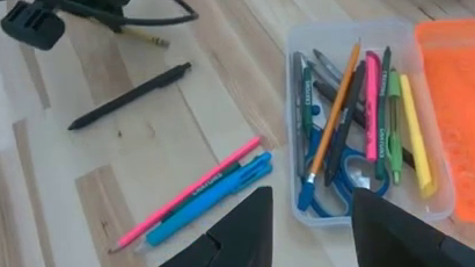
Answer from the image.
Estimate the camera's range to the blue pen located at (258, 168).
(A) 16.9 centimetres
(B) 35.3 centimetres

(B) 35.3 centimetres

gap between jaw tips and the pink pen located at (372, 59)?
(A) 31.9 centimetres
(B) 48.4 centimetres

(A) 31.9 centimetres

gripper has to go right for the blue pen located at (258, 168)?
(A) No
(B) Yes

(A) No

